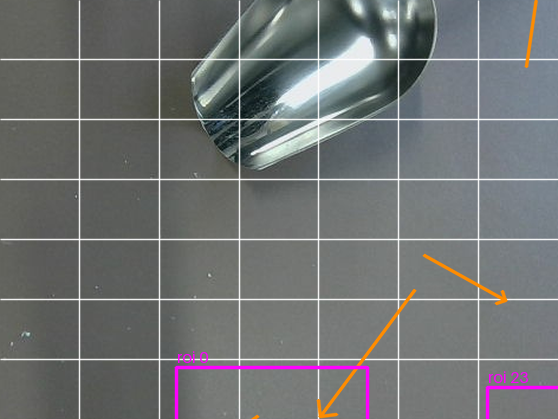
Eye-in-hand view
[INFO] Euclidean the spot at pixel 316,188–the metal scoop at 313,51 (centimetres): 8.3
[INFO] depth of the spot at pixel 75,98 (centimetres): 34.0
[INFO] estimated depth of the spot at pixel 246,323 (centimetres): 34.4
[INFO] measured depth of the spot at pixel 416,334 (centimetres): 34.6
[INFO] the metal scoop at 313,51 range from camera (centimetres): 31.9
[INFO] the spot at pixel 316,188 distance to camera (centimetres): 34.4
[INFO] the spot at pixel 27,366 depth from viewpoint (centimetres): 34.1
